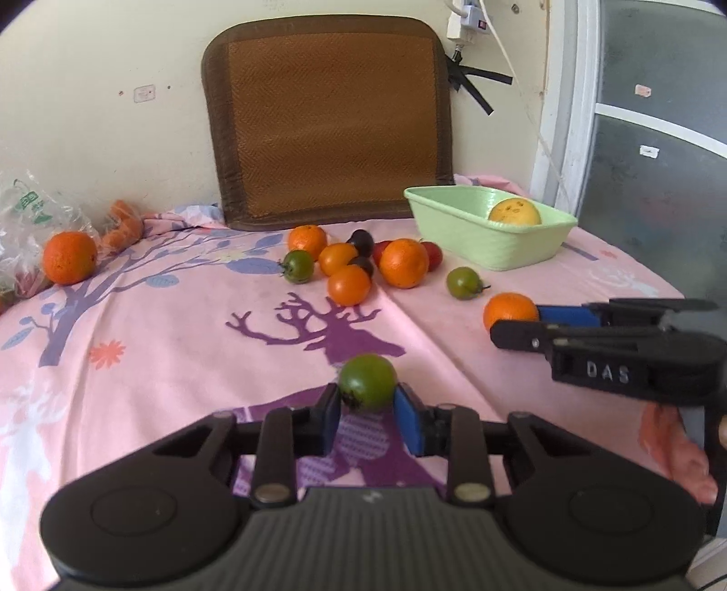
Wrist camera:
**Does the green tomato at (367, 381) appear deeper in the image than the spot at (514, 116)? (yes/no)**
No.

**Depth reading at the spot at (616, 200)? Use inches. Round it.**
Approx. 20 inches.

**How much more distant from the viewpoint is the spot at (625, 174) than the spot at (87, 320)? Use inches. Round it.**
Approx. 10 inches.

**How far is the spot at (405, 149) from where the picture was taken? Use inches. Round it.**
Approx. 20 inches.

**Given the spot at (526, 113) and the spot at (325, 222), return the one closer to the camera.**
The spot at (325, 222).

